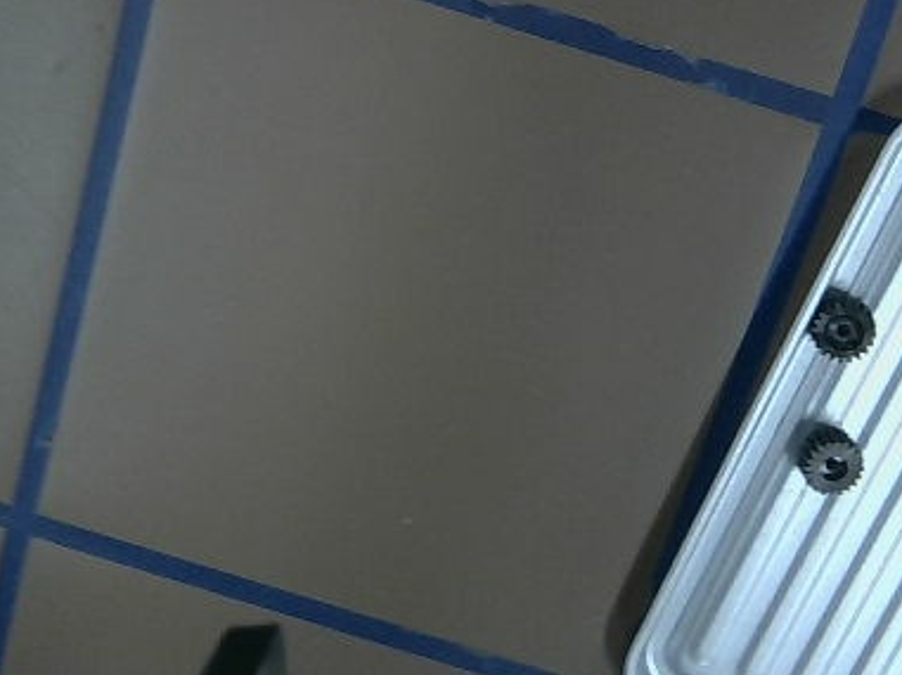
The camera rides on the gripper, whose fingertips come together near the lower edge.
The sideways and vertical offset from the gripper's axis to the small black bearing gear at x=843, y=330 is 9.5 cm to the right and 0.6 cm up.
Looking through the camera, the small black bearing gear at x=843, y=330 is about 37.7 cm away.
